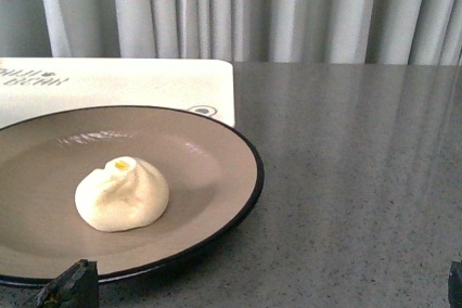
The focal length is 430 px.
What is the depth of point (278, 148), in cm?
44.0
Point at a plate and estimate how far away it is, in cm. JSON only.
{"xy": [12, 215], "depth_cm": 29.3}
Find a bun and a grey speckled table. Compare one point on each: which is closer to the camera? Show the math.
Bun: pixel (119, 195), depth ≈ 26.3 cm
Grey speckled table: pixel (403, 193), depth ≈ 36.7 cm
Compare the depths: 26.3 < 36.7
Closer to the camera: bun
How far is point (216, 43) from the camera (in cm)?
70.2
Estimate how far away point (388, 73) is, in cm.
67.1
